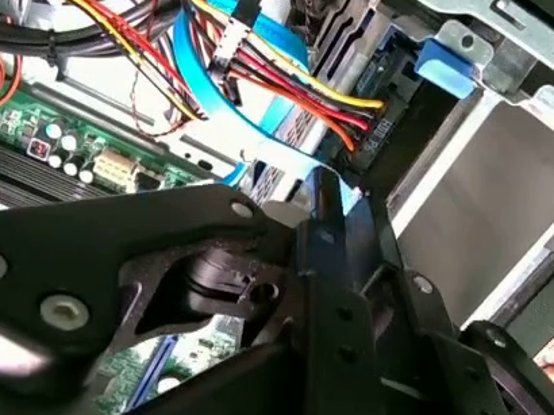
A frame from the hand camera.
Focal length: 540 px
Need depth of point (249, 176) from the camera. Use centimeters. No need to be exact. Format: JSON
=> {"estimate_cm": 25}
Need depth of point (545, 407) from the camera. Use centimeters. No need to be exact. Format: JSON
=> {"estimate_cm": 10}
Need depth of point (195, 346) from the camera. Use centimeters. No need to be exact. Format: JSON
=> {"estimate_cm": 38}
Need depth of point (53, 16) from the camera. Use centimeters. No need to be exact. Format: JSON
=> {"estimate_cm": 28}
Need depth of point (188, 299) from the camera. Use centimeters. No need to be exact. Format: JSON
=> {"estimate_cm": 11}
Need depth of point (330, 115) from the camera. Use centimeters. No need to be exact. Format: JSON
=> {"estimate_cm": 16}
